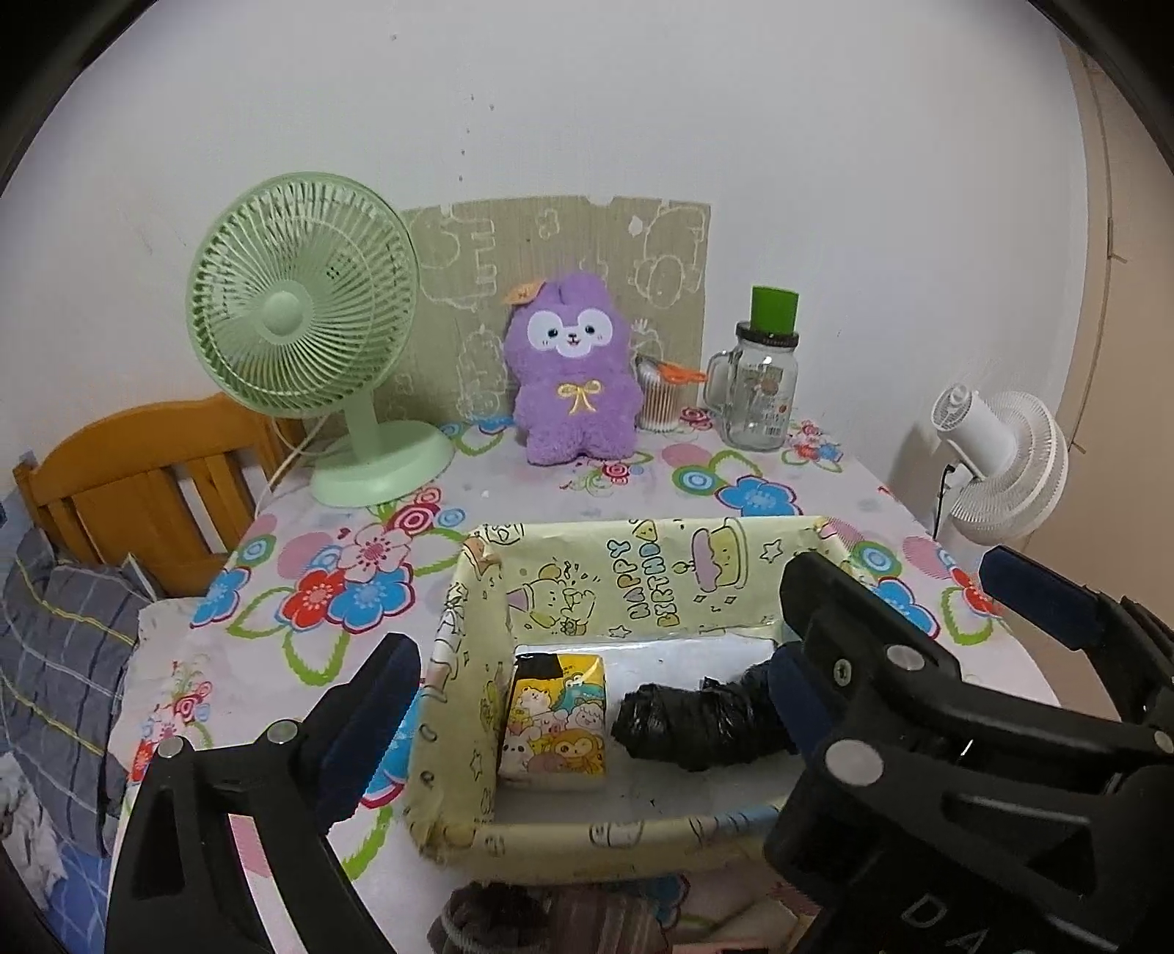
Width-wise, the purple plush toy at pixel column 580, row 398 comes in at 11.9cm.
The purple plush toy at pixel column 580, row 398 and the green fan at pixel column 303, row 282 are 28.2cm apart.
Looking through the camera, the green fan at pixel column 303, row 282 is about 25.0cm away.
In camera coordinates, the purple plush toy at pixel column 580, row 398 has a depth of 44.1cm.
